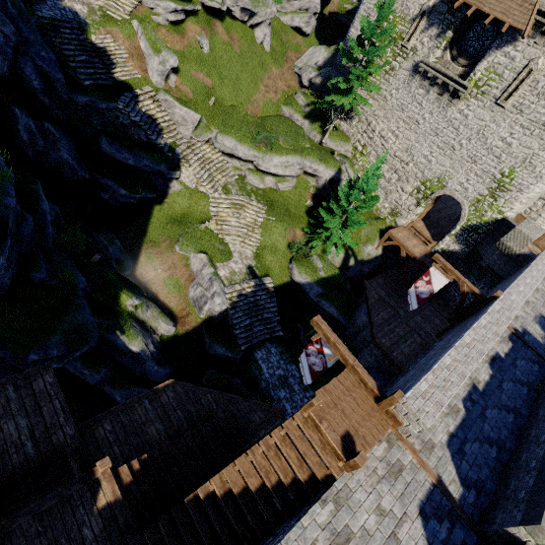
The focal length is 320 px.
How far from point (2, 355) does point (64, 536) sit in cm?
712

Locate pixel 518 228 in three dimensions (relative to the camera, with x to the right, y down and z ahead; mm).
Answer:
(15866, -2801, 21421)

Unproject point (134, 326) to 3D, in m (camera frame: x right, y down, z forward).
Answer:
(-7.08, 2.79, 15.64)

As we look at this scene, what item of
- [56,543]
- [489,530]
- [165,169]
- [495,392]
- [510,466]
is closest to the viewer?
[56,543]

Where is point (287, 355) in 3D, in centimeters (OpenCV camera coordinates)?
(96, 567, 2124)

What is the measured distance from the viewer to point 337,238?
78.0ft

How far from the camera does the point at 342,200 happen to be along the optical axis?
22.4 metres

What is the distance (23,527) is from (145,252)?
15722 millimetres

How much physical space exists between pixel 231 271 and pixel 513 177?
65.9 feet

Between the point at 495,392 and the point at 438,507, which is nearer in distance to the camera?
the point at 438,507

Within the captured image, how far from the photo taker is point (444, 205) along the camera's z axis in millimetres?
35612

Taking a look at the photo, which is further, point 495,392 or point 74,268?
point 74,268

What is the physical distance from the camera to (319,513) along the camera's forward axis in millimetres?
7000

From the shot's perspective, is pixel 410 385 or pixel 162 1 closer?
pixel 410 385

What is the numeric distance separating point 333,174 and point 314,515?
23781mm

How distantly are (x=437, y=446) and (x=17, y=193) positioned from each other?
19140 millimetres

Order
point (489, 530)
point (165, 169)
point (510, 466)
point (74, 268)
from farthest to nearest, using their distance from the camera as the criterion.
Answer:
point (165, 169) → point (74, 268) → point (510, 466) → point (489, 530)

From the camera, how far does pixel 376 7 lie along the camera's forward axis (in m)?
22.6

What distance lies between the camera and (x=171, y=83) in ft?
74.8

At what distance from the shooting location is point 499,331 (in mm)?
13104

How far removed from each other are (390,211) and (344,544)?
2603 centimetres

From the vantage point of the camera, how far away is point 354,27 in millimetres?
27673

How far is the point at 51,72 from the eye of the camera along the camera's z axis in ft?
56.2
